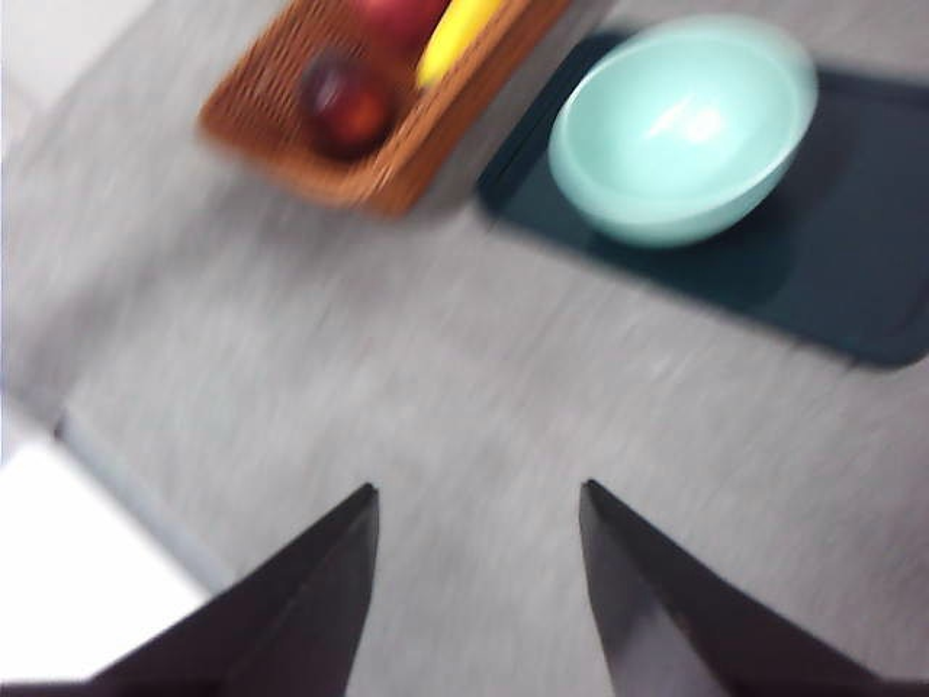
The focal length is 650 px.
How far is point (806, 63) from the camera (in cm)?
38.7
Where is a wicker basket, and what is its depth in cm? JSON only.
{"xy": [250, 115], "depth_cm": 49.1}
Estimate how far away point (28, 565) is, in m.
0.42
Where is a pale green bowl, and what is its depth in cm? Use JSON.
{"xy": [685, 124], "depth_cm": 38.2}
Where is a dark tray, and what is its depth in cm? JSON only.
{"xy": [828, 262], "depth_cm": 32.5}
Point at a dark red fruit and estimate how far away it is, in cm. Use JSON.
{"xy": [346, 102], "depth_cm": 43.6}
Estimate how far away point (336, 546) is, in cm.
9.6
